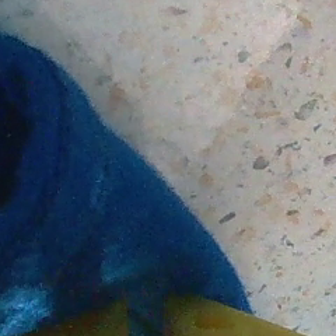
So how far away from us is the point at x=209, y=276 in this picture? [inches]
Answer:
3.6 in
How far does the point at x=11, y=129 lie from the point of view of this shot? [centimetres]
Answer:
6.7 cm
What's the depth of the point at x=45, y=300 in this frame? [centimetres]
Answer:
7.5 cm
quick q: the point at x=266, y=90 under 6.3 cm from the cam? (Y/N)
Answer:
N
